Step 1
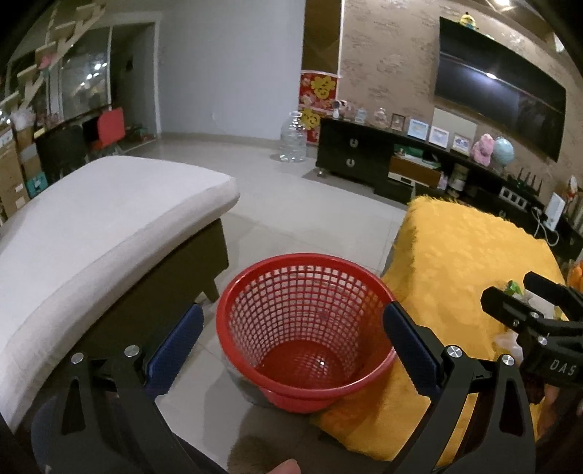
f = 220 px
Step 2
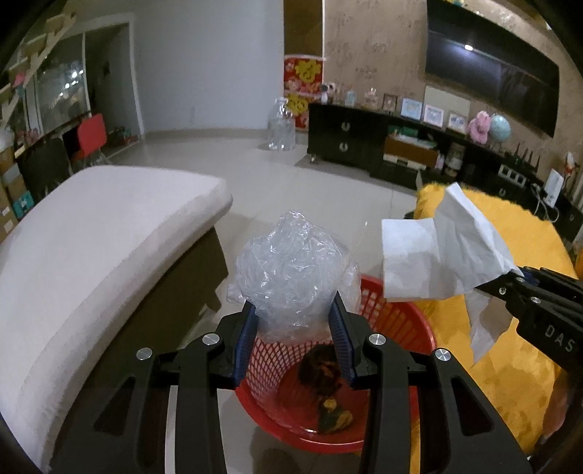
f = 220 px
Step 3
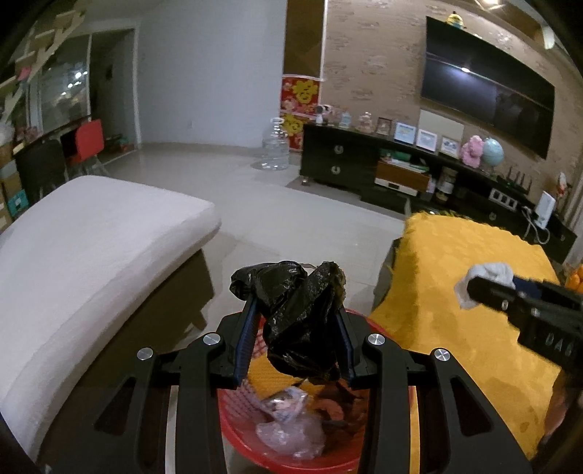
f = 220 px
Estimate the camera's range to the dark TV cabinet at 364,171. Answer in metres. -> 1.33 meters.
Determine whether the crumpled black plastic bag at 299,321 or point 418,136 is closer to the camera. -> The crumpled black plastic bag at 299,321.
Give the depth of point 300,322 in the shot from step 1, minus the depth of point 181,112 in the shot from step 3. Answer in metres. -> -1.75 meters.
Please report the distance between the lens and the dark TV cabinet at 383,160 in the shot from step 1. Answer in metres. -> 1.31 meters.
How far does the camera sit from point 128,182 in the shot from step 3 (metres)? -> 0.49 meters.
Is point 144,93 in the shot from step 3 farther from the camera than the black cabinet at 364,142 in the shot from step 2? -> Yes.
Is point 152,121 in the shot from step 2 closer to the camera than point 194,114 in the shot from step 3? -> No.
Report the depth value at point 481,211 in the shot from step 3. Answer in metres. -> 1.02 meters.
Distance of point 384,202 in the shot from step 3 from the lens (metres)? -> 1.38 meters.
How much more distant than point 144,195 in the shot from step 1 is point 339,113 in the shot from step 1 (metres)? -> 0.95 meters.
